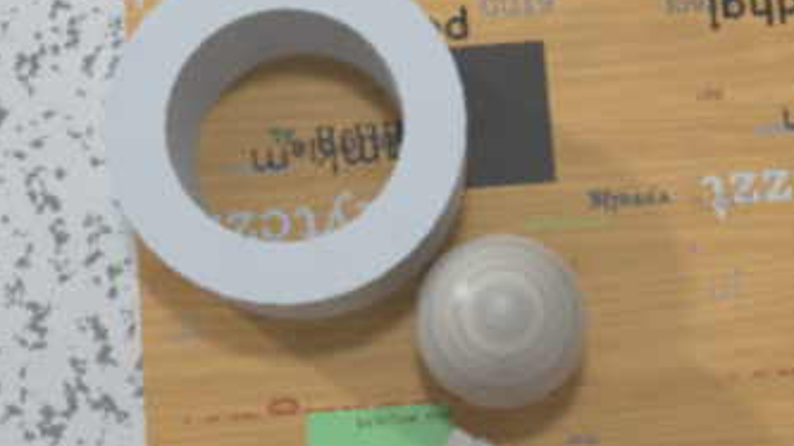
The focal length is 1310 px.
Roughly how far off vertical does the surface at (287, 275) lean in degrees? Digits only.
90

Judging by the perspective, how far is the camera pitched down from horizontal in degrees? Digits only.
80

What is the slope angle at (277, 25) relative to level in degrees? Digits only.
90

